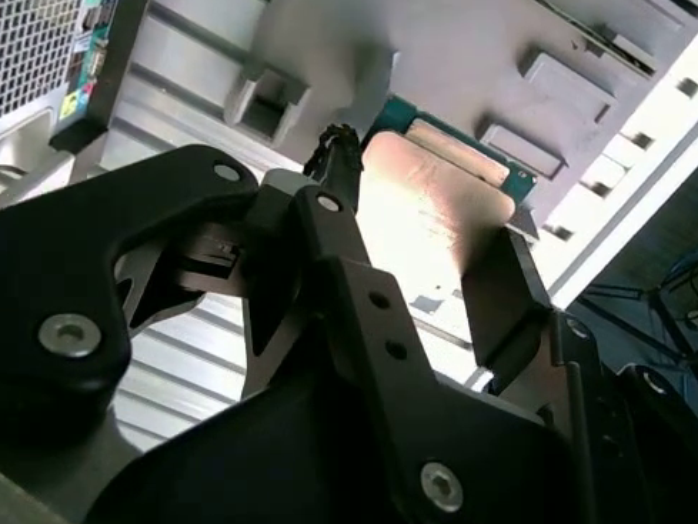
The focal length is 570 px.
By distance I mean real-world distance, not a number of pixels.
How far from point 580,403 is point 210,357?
0.415 metres

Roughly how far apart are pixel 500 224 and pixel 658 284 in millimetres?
1425

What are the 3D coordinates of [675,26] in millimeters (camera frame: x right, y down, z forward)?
(182, -131, 298)

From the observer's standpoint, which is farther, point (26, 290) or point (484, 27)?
point (484, 27)

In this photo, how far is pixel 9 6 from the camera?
8.67 inches

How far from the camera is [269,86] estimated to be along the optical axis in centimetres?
32.8

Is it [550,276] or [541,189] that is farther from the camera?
[550,276]

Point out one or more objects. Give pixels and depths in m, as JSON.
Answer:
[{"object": "grey fixture", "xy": [498, 22], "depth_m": 0.308}]

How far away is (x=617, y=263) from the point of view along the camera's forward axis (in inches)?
53.18

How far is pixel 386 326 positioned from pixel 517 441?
1.05 inches

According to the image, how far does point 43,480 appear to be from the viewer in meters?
0.063

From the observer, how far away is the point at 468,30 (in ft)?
1.026

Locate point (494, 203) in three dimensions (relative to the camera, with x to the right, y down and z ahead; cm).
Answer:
(4.0, -1.6, 15.3)

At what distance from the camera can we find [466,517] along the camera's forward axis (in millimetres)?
63

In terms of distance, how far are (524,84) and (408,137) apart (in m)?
0.214

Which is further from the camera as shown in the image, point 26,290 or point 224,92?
point 224,92

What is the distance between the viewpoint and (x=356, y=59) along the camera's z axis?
0.328 meters

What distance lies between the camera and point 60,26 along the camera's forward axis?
265 millimetres
